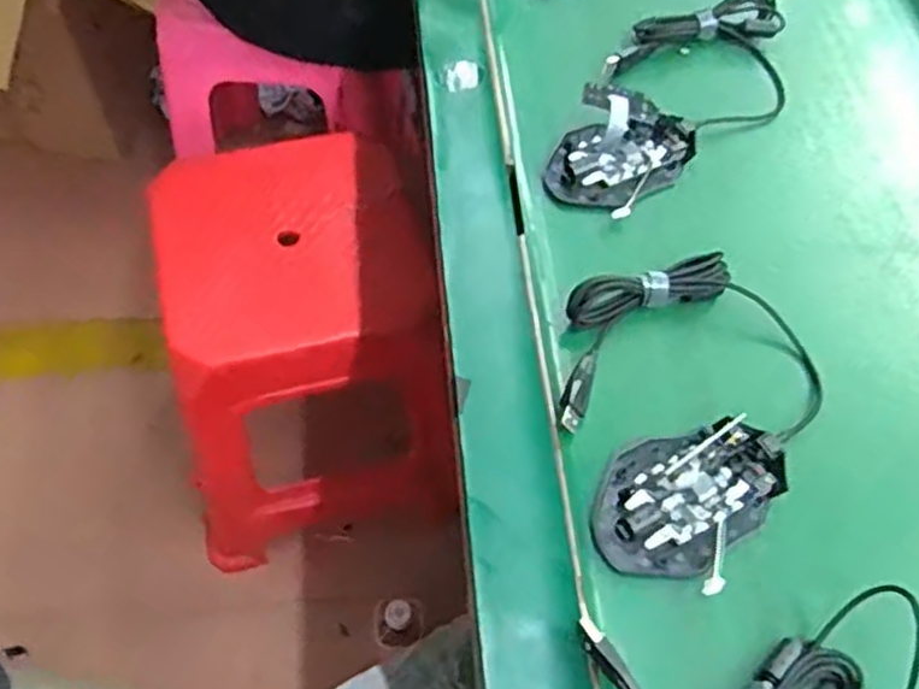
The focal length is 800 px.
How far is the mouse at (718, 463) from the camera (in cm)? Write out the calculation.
Edges: (706, 253), (706, 596)
Real size ≈ 20.0 cm
Size in pixels = 596 - 253 = 343 px
Distance from the camera = focal length · real size / size in pixels = 800 · 20.0 / 343 = 46.6 cm
